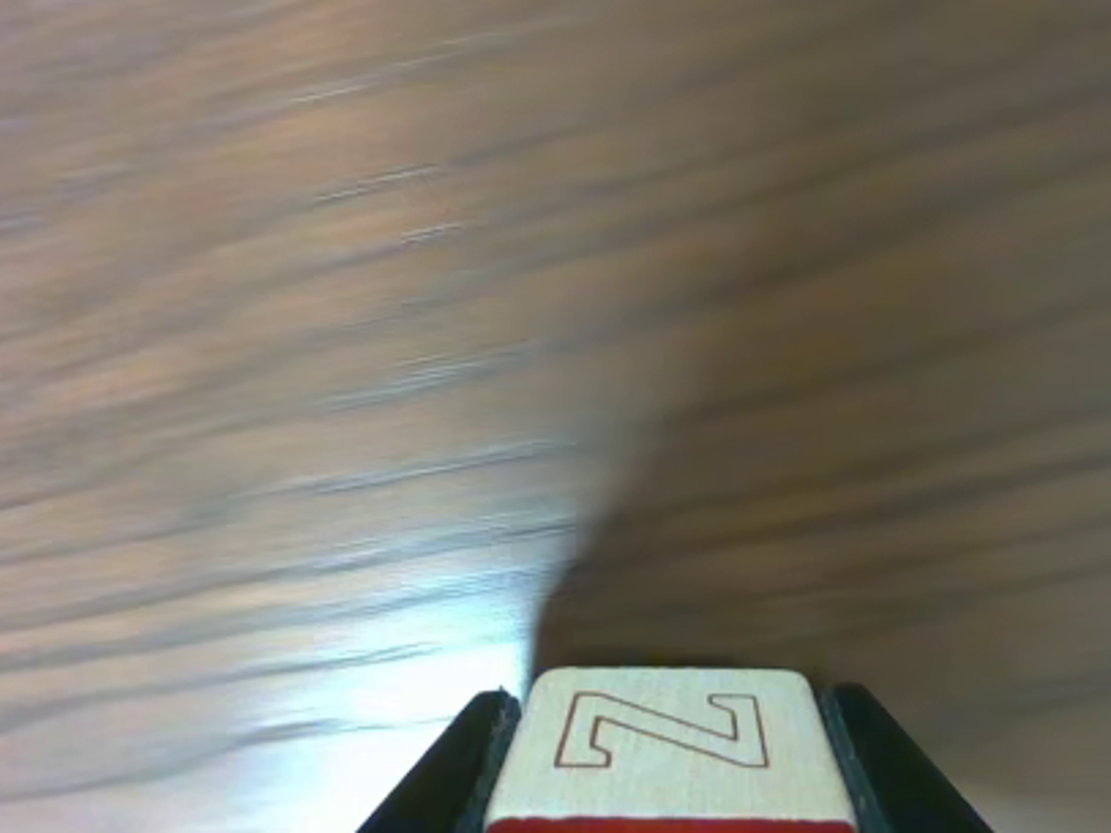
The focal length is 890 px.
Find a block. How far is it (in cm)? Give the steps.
Position in the image: (672, 823)
Endpoints: (492, 798), (847, 798)
Span in pixels = 847 - 492 = 355 px
Actual span: about 2.9 cm
Depth = focal length * actual span / span in pixels = 890 * 2.9 / 355 = 7.3 cm
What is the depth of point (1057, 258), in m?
0.086
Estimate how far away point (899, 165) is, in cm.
8.7
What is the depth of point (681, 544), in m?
0.096
